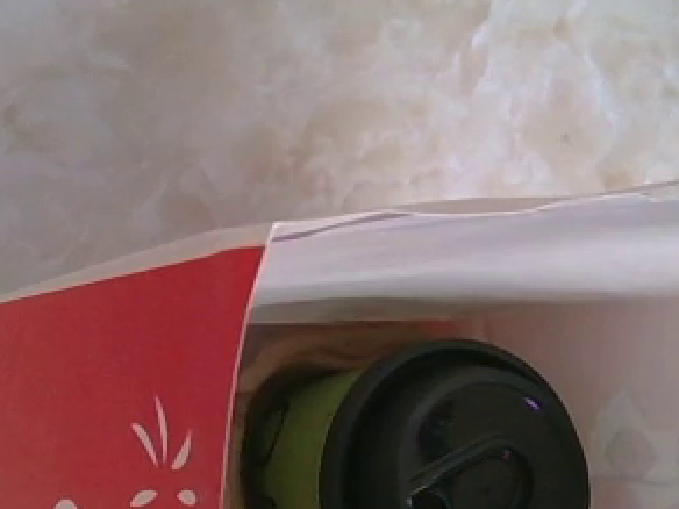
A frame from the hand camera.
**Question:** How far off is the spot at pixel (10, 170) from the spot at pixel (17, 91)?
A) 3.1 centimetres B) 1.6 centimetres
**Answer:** A)

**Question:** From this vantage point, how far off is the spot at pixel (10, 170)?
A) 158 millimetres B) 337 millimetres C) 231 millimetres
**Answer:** B)

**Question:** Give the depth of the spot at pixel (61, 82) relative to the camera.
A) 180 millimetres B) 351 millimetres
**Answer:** B)

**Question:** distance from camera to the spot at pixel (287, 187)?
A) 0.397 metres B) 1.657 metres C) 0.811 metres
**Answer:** A)

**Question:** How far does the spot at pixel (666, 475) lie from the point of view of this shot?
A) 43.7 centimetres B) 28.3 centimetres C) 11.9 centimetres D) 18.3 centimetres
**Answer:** B)

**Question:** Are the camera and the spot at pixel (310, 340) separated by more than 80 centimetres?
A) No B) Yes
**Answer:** A)

